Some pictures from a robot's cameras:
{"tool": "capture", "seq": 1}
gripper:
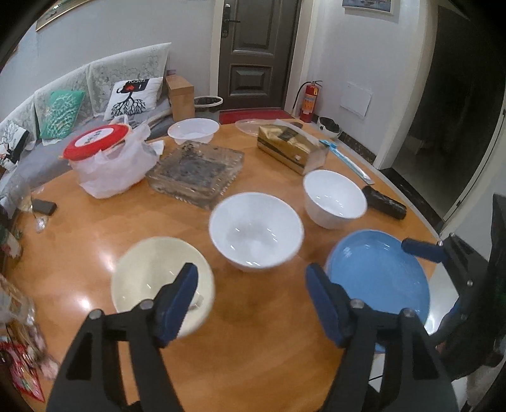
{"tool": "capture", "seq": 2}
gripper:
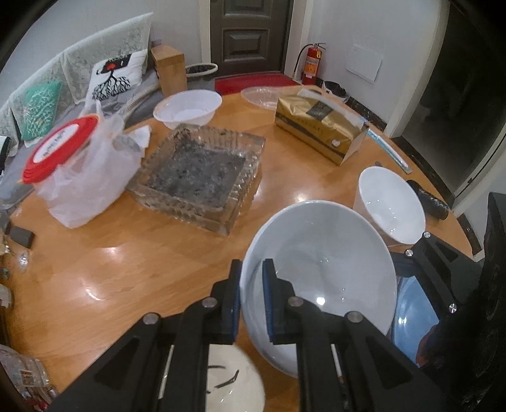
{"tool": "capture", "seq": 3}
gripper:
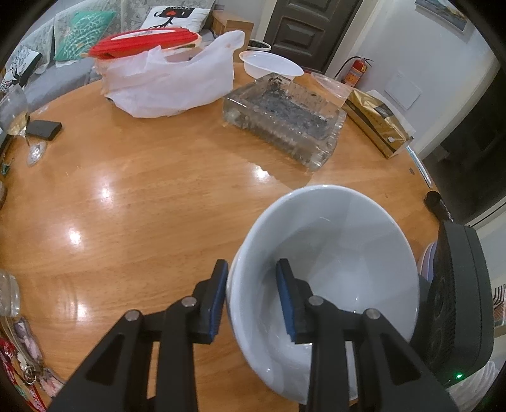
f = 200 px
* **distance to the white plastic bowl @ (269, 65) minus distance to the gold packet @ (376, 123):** 6.1 centimeters
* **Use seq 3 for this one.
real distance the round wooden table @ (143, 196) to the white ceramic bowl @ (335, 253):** 18.9 centimeters
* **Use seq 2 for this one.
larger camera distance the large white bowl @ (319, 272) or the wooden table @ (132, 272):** the wooden table
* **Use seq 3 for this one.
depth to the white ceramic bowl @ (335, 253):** 15.1 centimeters
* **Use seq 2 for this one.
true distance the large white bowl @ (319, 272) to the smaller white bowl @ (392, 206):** 18.8 centimeters
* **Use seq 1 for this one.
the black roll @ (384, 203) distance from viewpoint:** 35.7 centimeters
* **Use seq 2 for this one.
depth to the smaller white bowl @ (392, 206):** 24.0 centimeters
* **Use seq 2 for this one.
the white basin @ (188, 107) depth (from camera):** 37.6 centimeters
